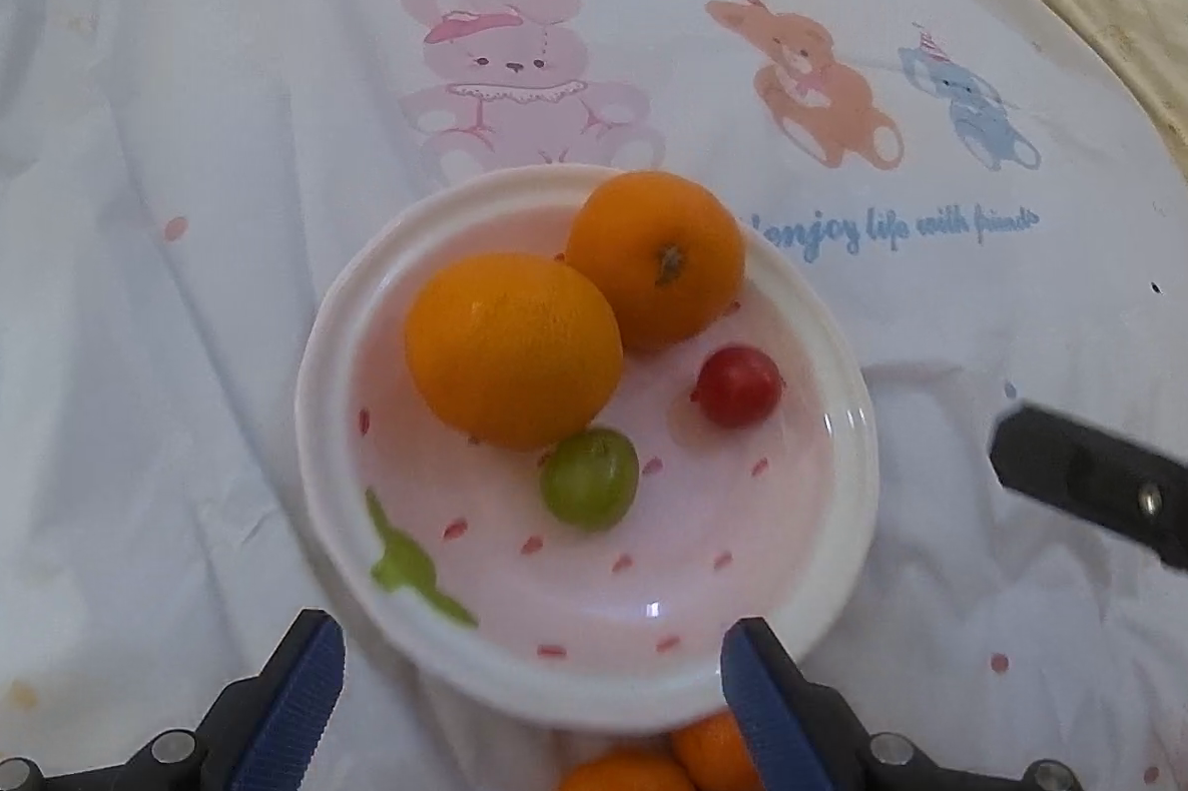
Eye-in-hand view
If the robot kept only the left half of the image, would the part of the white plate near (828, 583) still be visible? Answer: no
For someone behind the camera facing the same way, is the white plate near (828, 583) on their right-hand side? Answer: yes
